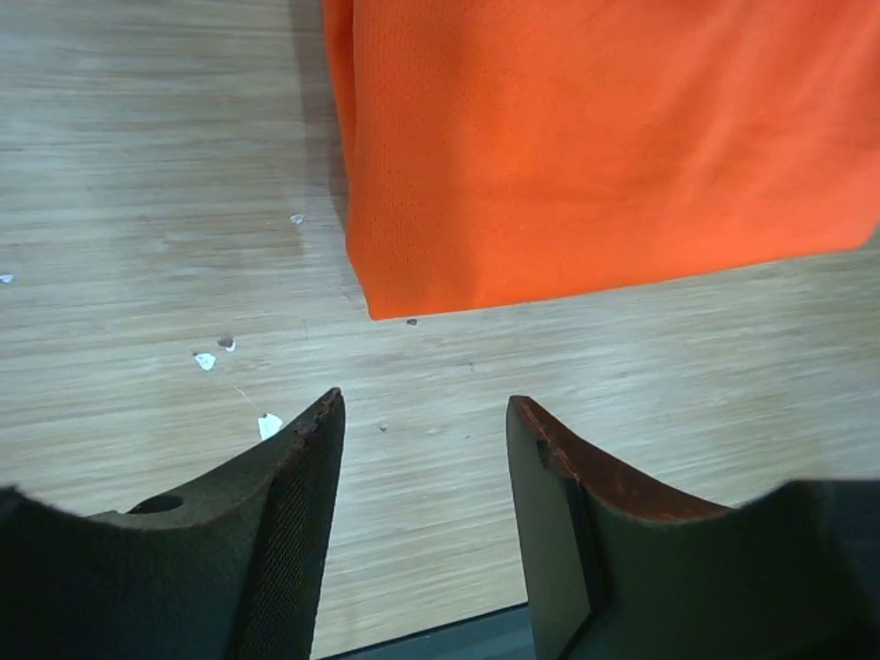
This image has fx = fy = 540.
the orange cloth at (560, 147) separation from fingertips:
79 mm.
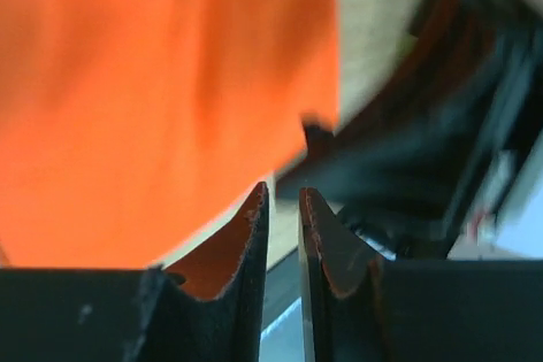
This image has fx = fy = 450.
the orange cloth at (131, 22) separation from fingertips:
91 mm.
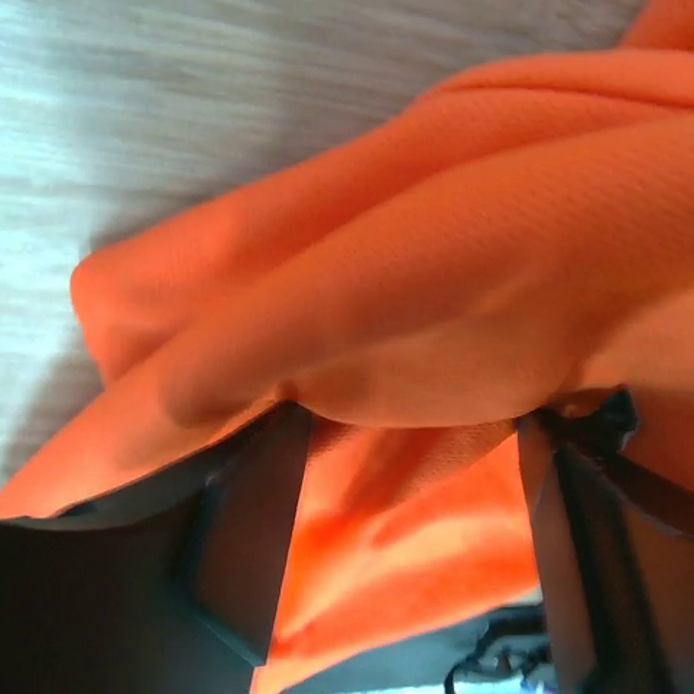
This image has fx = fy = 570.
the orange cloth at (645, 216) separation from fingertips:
81 mm.
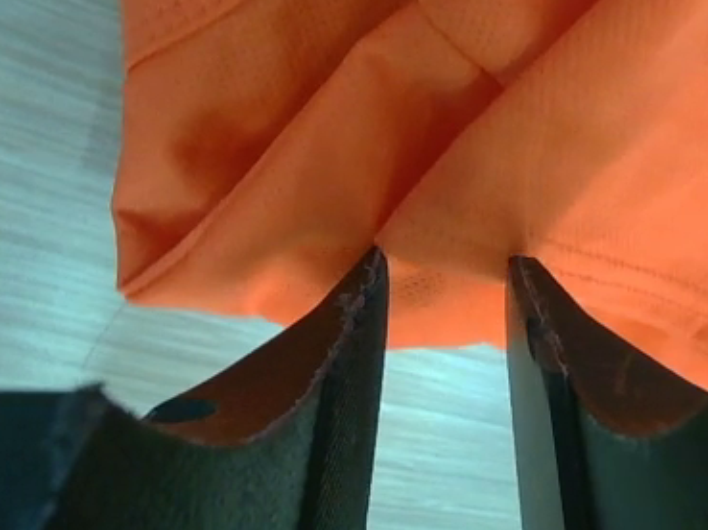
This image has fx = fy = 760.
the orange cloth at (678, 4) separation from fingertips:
66 mm.
